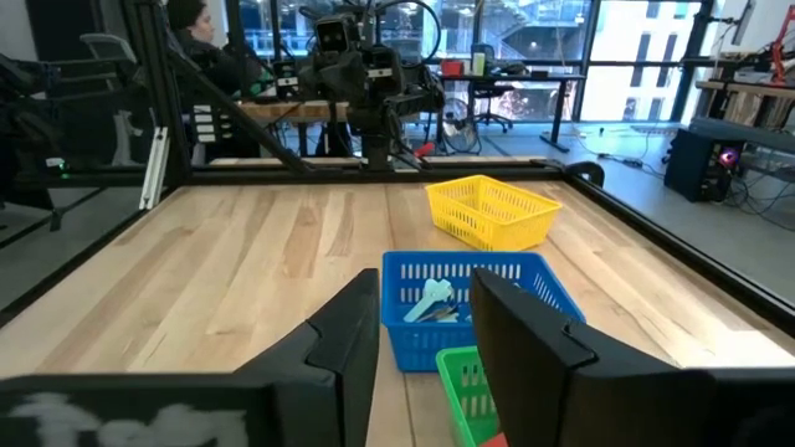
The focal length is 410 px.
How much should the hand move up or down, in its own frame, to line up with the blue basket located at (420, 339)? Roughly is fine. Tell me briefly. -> Shift 0.13 metres down.
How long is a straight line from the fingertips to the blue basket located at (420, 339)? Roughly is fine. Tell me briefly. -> It measures 0.21 metres.
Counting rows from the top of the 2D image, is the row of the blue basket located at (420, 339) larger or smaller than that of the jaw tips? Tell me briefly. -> The row number is larger for the blue basket located at (420, 339).
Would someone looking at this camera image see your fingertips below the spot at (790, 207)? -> Yes.
